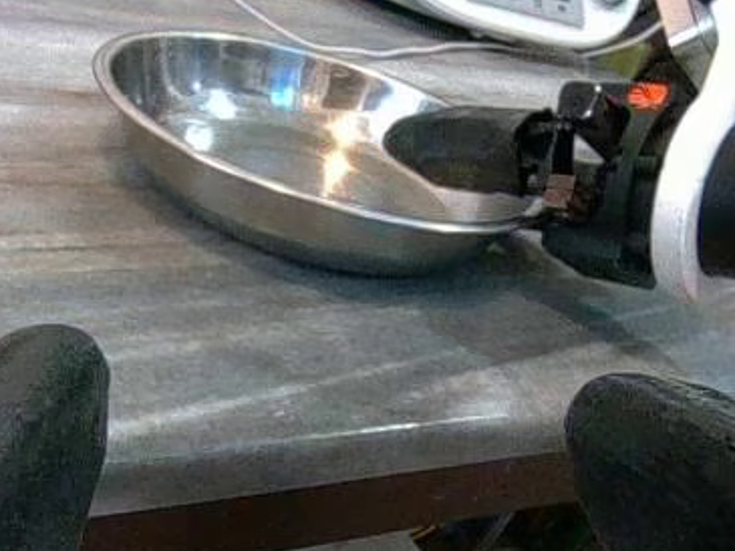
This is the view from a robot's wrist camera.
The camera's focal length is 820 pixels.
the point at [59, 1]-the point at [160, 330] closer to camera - The point at [160, 330]
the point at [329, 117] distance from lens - 328mm
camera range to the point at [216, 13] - 453mm
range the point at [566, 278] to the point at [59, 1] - 276mm
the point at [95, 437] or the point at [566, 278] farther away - The point at [566, 278]
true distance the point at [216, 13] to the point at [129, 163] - 223mm
